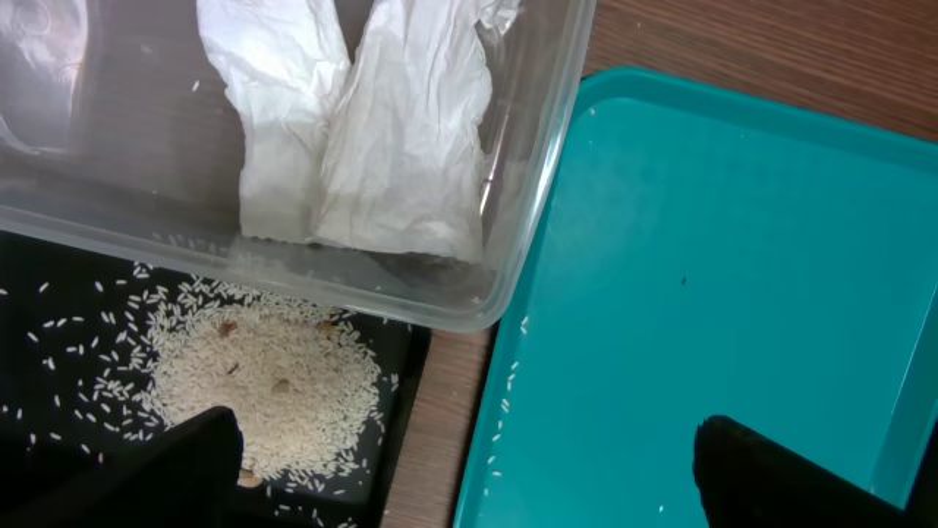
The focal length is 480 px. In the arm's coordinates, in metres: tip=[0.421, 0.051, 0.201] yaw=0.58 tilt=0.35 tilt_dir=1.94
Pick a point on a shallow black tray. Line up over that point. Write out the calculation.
Shallow black tray: at (37, 263)
Where the gripper would land: (448, 319)
Offset right in the picture ≈ -0.239 m
Offset up in the picture ≈ 0.011 m
Picture right, in the arm's axes = (cos(yaw), sin(yaw)) = (cos(0.58), sin(0.58)) = (0.836, 0.548)
Picture up, in the arm's axes = (-sin(yaw), cos(yaw)) = (-0.548, 0.836)
Move = offset right · picture right + offset up · picture up = -0.239 · (0.836, 0.548) + 0.011 · (-0.548, 0.836) = (-0.206, -0.122) m
Goal = tip + move = (0.421, 0.051) + (-0.206, -0.122) = (0.215, -0.071) m
Length of the move = √((-0.206)² + (-0.122)²) = 0.239 m
Lined up to begin with (within 0.02 m)? 0.239 ≥ 0.02, so no
